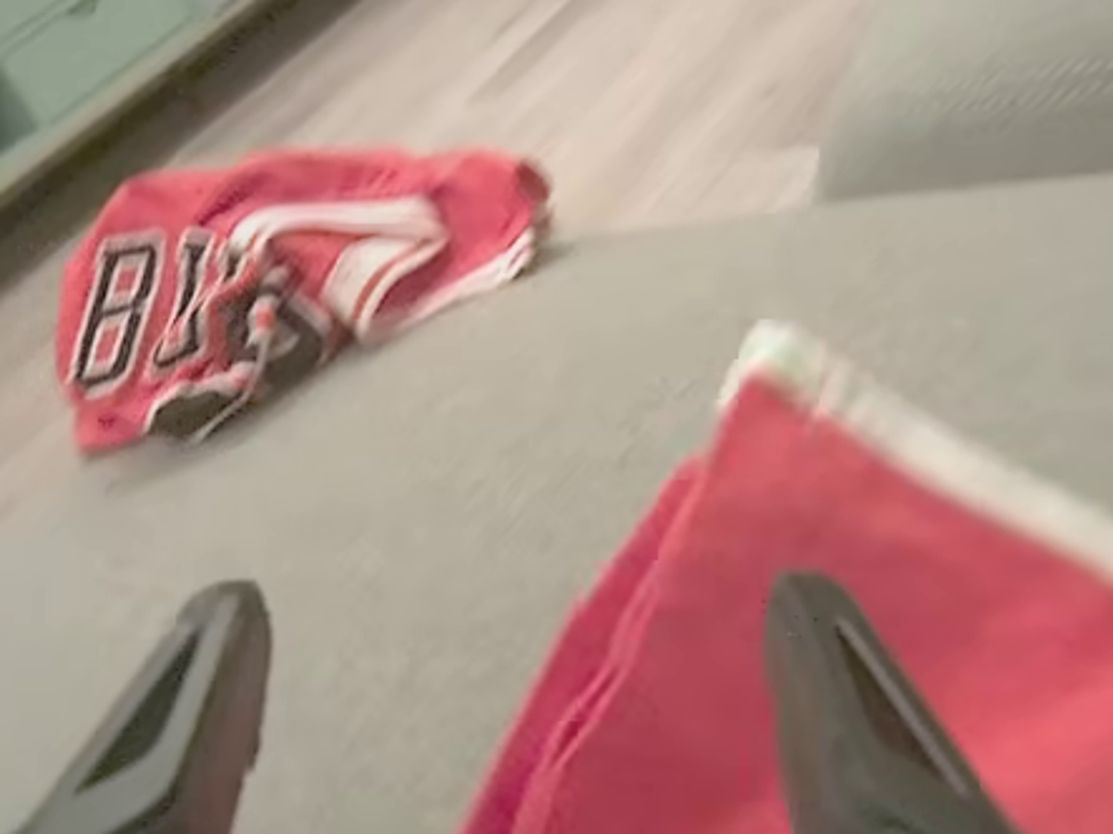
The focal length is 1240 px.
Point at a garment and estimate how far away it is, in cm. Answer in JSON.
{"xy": [267, 259], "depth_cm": 46.2}
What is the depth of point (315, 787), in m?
0.280
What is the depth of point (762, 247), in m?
0.396
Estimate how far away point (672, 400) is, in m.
0.338
